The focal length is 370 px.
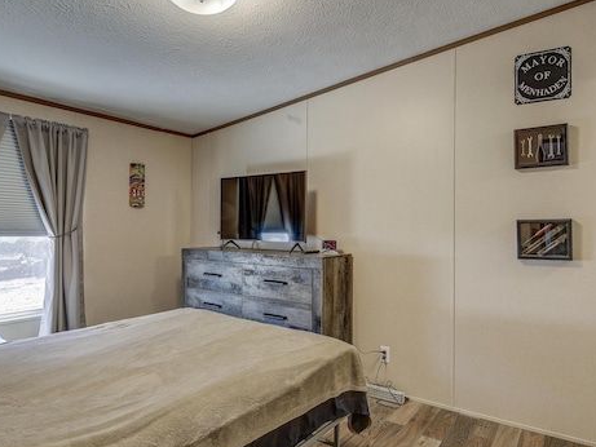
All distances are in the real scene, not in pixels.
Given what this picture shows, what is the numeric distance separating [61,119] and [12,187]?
30.1 inches

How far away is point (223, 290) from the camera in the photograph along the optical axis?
362 centimetres

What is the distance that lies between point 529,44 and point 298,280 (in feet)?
7.60

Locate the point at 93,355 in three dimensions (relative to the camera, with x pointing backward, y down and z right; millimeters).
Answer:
(-1787, 611, -923)

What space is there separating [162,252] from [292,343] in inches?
120

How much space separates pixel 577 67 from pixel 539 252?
3.77 ft

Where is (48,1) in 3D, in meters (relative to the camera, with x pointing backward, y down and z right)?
(-2.22, -1.19, -1.33)

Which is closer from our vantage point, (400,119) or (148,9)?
(148,9)

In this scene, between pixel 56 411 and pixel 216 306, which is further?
pixel 216 306

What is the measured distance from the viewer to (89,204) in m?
3.93

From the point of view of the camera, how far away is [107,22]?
2.39 meters

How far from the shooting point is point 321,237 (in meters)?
3.40

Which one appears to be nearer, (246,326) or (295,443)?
(295,443)

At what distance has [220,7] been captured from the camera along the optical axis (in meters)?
1.96

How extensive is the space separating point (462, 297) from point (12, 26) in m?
3.33

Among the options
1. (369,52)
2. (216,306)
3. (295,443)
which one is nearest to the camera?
(295,443)

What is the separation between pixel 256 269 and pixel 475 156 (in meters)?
2.00

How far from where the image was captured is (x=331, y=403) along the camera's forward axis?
1.74m

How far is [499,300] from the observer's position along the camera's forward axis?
2372 millimetres

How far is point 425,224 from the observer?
273 centimetres

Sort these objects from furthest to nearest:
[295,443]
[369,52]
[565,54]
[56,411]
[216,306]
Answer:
[216,306] → [369,52] → [565,54] → [295,443] → [56,411]

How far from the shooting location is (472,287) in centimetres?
249

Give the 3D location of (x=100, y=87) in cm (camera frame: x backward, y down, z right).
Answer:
(-336, -114, -163)
